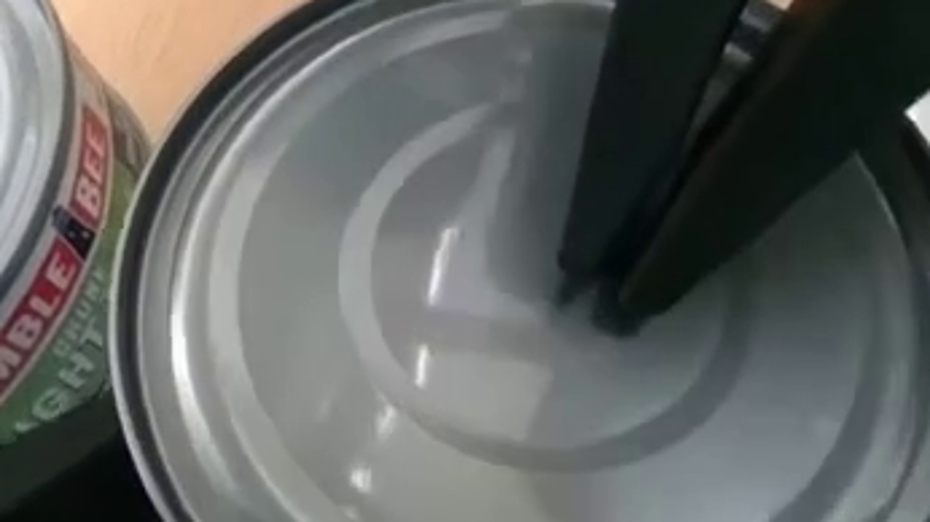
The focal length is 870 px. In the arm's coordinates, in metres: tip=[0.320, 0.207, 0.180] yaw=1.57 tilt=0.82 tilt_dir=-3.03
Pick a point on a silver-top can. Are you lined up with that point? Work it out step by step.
Silver-top can: pixel (391, 375)
Spot straight below the gripper: (535, 400)
Gap right in the picture ≈ -0.014 m
Gap up in the picture ≈ -0.003 m
Picture right, in the arm's axes = (cos(yaw), sin(yaw)) = (cos(1.57), sin(1.57)) = (0.001, 1.000)
Picture up, in the arm's axes = (-sin(yaw), cos(yaw)) = (-1.000, 0.001)
Move = gap right × picture right + gap up × picture up = -0.014 × (0.001, 1.000) + (-0.003) × (-1.000, 0.001) = (0.003, -0.014) m
New position = tip + move = (0.320, 0.207) + (0.003, -0.014) = (0.323, 0.193) m
Distance to move = √(0.003² + (-0.014)²) = 0.014 m
Lined up (within 0.02 m)? 0.014 < 0.02, so yes
